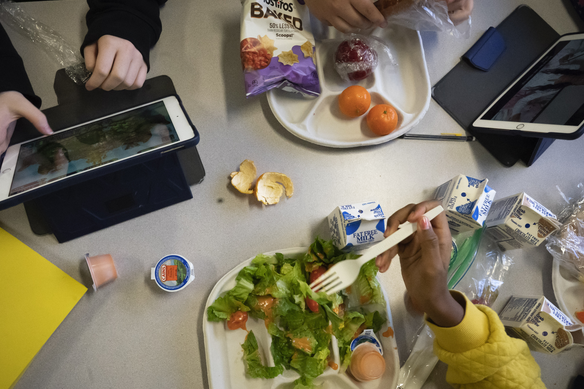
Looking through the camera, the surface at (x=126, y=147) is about 46 cm away.
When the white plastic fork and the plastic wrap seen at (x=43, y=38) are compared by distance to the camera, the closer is the white plastic fork.
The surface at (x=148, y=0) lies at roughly 56 cm from the camera.
